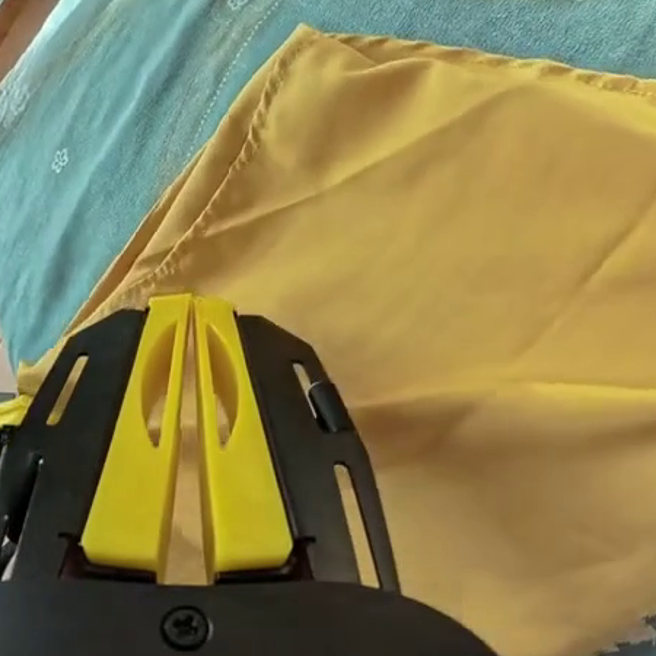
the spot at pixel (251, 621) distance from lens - 2 in.
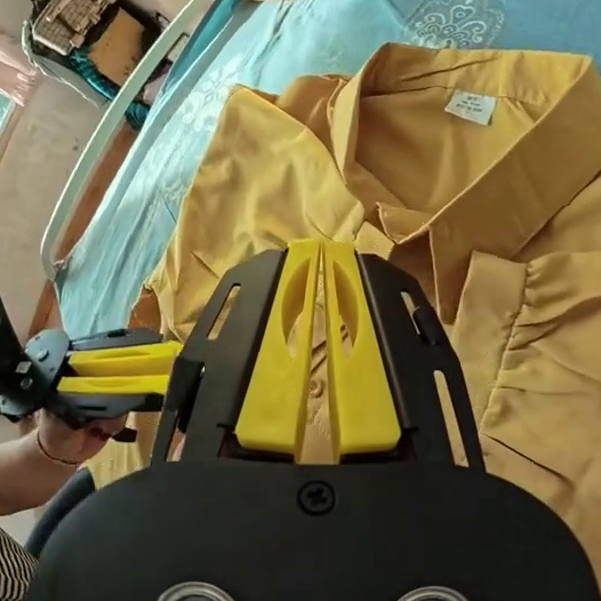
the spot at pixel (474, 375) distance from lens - 7 in.
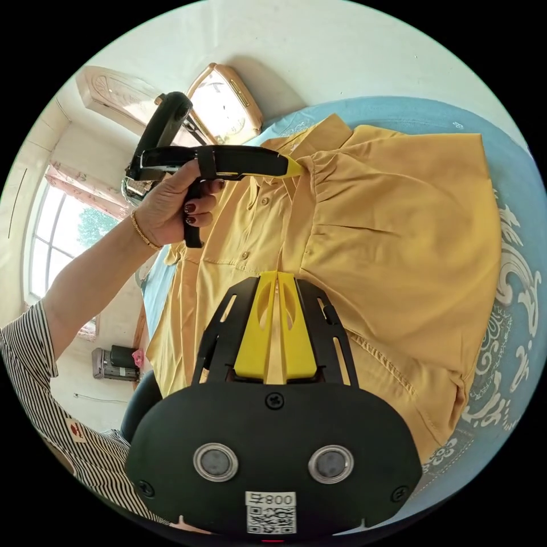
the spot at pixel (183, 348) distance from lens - 10 in.
